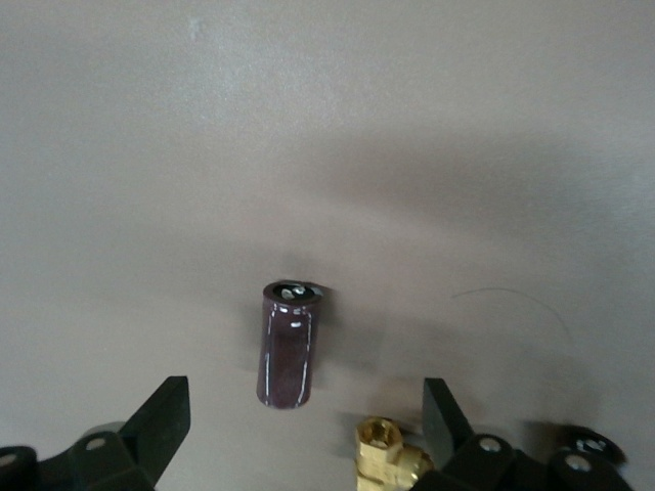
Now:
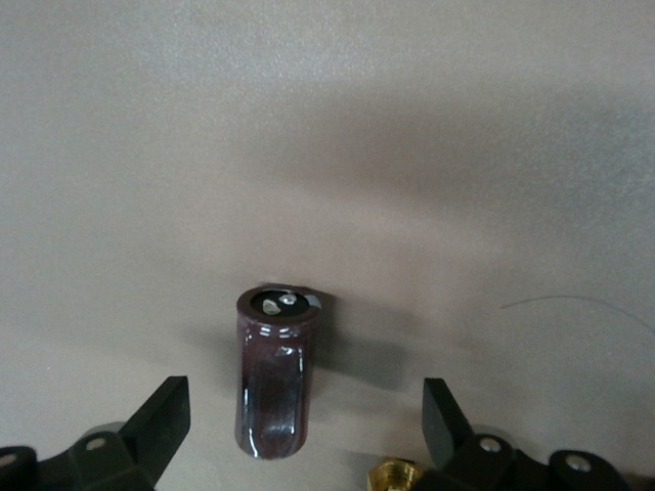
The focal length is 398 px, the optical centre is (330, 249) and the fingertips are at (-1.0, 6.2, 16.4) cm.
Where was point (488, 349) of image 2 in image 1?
[443, 328]
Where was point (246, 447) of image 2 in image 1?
[265, 399]
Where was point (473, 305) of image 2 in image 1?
[432, 295]
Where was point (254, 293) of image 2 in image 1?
[275, 285]
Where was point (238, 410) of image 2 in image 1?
[260, 370]
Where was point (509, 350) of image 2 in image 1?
[458, 329]
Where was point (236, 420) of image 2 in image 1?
[259, 378]
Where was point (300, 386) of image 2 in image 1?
[307, 353]
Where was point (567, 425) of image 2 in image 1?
[501, 386]
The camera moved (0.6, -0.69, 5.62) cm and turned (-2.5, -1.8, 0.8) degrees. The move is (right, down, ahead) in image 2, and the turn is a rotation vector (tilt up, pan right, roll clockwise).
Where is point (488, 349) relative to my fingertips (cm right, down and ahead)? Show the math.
Same point in image 1: (443, 328)
Lens distortion: small
Corrected for the turn = (443, 328) rotated by (2.5, 1.8, -0.8) degrees = (457, 309)
Shift in y = 309 - 349 = -40 px
Pixels from centre = 309 - 249 = 60 px
Depth = (focal length * move down - pixels from centre * move ahead) / shift = (398 * (-0.69) - 60 * 5.62) / (-40) = (-274.62 - 337.2) / (-40) = -611.82 / (-40) = 15.3 cm
Right of the camera = (x - centre x) * depth / focal length = (488 - 330) * 15.3 / 398 = 6.1 cm
Down from the camera = (y - centre y) * depth / focal length = (349 - 249) * 15.3 / 398 = 3.8 cm
From the fingertips = (right, down, depth) - fingertips = (6.1, 3.8, 15.3) - (-1.0, 6.2, 16.4) = (7.1, -2.4, -1.1) cm
Would the fingertips close on that exact spot? no
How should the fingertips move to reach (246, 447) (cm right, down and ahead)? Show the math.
Same point in image 1: (265, 399)
Lens distortion: small
Corrected for the turn = (265, 399) rotated by (2.5, 1.8, -0.8) degrees = (281, 380)
Shift in y = 380 - 447 = -67 px
Pixels from centre = 380 - 249 = 131 px
Depth = (focal length * move down - pixels from centre * move ahead) / shift = (398 * (-0.69) - 131 * 5.62) / (-67) = (-274.62 - 736.22) / (-67) = -1010.84 / (-67) = 15.1 cm
Right of the camera = (x - centre x) * depth / focal length = (246 - 330) * 15.1 / 398 = -3.2 cm
Down from the camera = (y - centre y) * depth / focal length = (447 - 249) * 15.1 / 398 = 7.5 cm
From the fingertips = (right, down, depth) - fingertips = (-3.2, 7.5, 15.1) - (-1.0, 6.2, 16.4) = (-2.2, 1.3, -1.3) cm
Would the fingertips close on that exact spot? maybe
